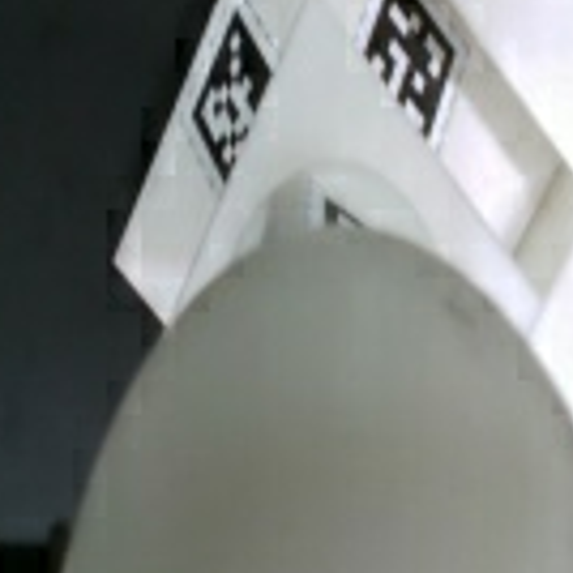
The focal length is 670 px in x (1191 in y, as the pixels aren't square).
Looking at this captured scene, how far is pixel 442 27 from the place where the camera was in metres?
0.17

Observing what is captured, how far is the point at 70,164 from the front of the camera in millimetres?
191

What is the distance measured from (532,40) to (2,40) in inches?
5.43

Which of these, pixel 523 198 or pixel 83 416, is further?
pixel 83 416

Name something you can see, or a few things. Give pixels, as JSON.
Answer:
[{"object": "bulb", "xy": [335, 451]}]

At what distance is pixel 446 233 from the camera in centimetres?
12.7

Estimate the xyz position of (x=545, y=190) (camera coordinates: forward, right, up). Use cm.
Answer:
(18.1, 6.9, 1.5)

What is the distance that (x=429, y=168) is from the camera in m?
0.12

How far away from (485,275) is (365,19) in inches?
2.13

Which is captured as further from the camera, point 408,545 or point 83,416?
point 83,416

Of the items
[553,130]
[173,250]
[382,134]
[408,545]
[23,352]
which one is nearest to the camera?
[408,545]

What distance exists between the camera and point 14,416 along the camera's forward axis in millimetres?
207

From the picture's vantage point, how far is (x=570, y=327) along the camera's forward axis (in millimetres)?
165

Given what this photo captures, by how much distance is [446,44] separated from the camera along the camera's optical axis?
0.17 meters

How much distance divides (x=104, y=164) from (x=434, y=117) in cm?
9.1

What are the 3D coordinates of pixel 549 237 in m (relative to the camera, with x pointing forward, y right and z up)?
(0.172, 0.067, 0.007)

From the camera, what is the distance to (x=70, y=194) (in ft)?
0.63
